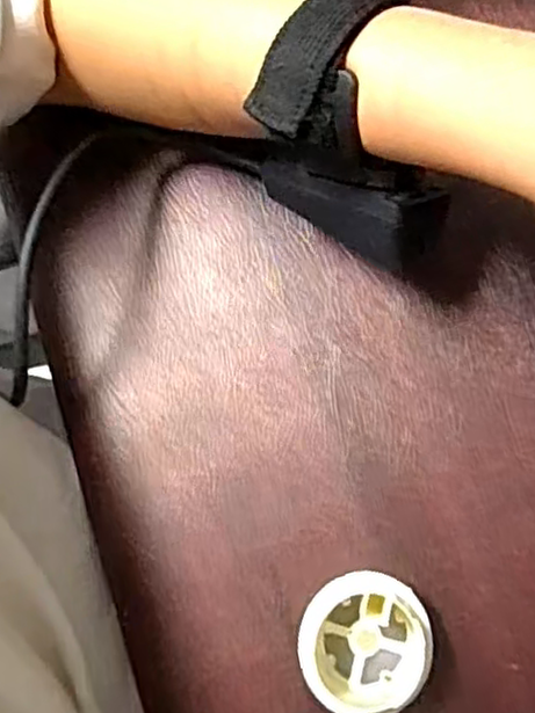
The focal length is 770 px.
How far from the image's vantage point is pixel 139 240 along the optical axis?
0.348 metres

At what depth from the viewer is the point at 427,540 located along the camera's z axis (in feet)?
1.050

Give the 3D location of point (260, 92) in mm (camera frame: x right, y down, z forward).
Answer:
(-2, -84, 235)

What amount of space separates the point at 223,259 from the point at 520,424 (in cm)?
14.6

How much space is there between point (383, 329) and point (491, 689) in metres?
0.143

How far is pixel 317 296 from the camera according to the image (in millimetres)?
336

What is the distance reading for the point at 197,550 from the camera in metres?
0.329

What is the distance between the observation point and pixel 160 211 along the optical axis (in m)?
0.346

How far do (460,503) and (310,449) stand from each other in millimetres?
64

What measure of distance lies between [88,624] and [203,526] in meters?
0.055

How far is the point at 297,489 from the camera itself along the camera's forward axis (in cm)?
32.8

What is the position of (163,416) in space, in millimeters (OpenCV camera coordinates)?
(-42, 23, 336)

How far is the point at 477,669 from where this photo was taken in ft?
1.030

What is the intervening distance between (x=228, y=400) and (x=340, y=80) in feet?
0.503

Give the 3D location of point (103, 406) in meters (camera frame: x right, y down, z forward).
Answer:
(-0.067, 0.018, 0.341)

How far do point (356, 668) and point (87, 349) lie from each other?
168 millimetres

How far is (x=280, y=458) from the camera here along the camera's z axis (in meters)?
0.331

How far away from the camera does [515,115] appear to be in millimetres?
203
